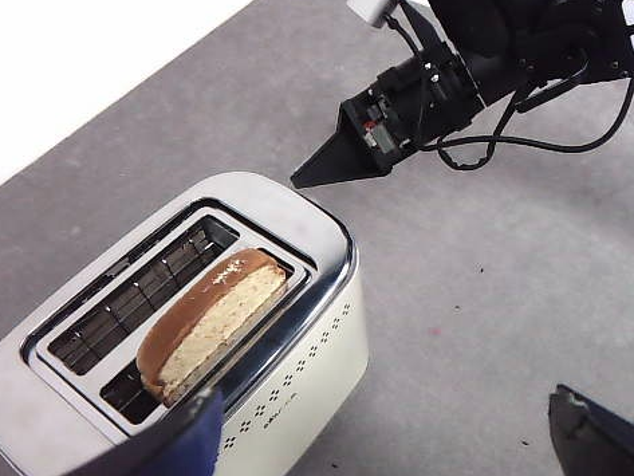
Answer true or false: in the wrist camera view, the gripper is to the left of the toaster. false
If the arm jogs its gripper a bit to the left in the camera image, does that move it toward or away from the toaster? toward
